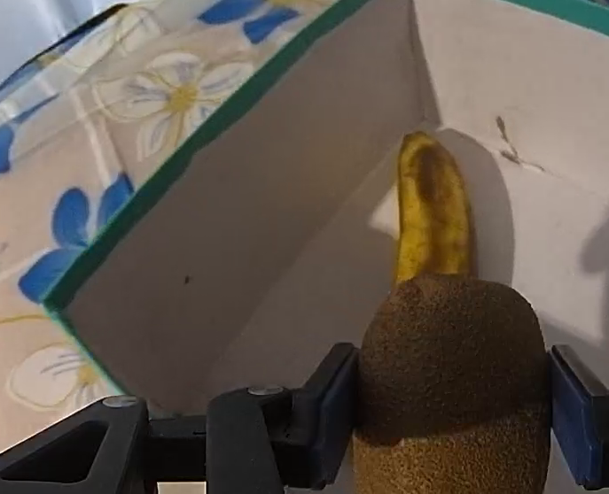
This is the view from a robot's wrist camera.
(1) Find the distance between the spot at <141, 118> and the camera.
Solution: I'd say 401 mm.
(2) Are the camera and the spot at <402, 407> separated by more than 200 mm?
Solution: no
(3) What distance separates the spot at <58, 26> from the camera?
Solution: About 495 mm.
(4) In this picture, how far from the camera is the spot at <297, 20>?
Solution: Estimated at 417 mm.
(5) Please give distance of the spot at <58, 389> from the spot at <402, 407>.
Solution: Looks like 245 mm.
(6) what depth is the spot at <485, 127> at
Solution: Depth: 324 mm.
